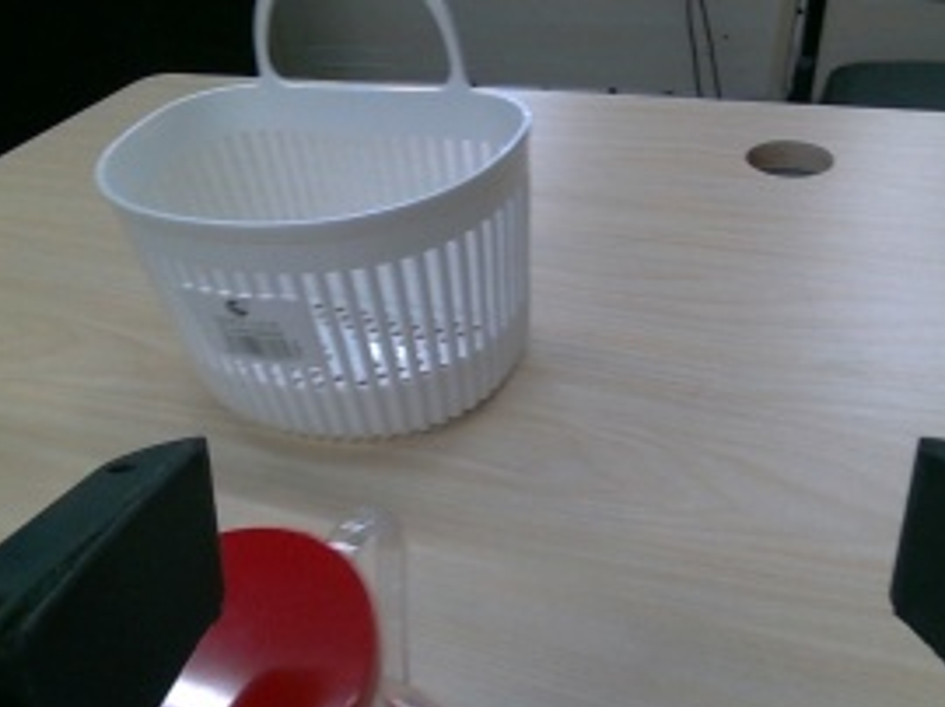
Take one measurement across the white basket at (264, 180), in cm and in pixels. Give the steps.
True size ≈ 14.6 cm
Edges: (174, 309), (527, 116)
Apparent size = √((527 - 174)² + (309 - 116)²) = 402 px
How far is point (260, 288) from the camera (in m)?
0.248
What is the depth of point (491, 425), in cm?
30.4
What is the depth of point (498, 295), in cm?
28.1
